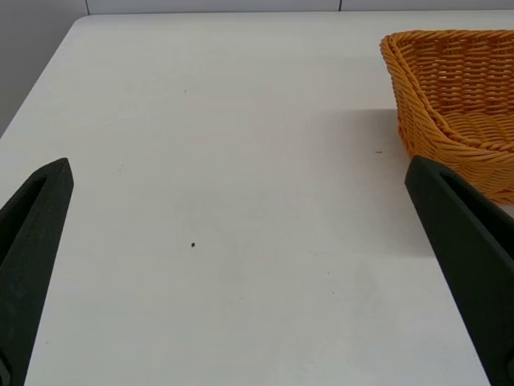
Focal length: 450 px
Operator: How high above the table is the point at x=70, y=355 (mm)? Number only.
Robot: 0
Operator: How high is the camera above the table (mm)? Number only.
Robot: 289
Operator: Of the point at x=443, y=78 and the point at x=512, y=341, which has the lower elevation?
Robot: point at x=443, y=78
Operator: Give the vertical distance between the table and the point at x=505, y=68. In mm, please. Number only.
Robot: 55
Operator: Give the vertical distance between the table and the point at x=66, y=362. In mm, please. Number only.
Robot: 0
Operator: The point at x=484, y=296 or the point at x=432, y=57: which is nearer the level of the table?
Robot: point at x=432, y=57
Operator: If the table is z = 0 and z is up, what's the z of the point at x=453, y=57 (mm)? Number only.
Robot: 66
